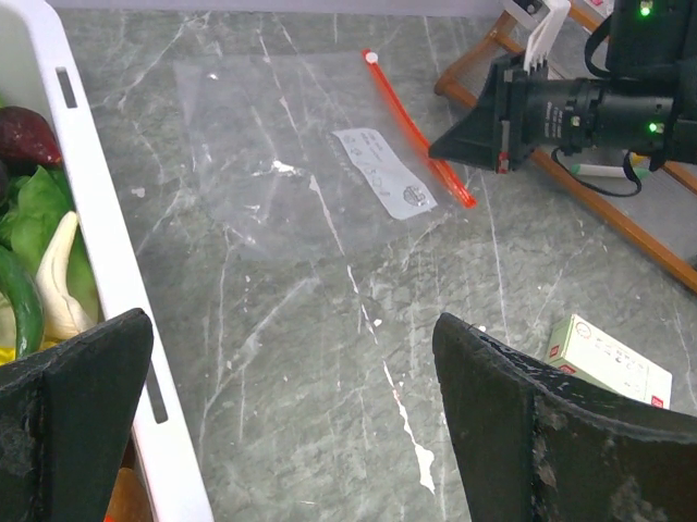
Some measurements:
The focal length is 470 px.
[request] Now determine: pixel (31, 487) or pixel (245, 476), which is farther from the camera?
[reply] pixel (245, 476)
[request] How far does pixel (450, 77) lie from the point of view of this shot, in mm? A rough figure will do. Number only.
[reply] 620
[request] the depth at pixel (441, 47), in mm? A rough figure will do. Number only.
[reply] 699
[request] What's the range from the camera to pixel (405, 495), in mm? A rough figure will do. Number only.
[reply] 383
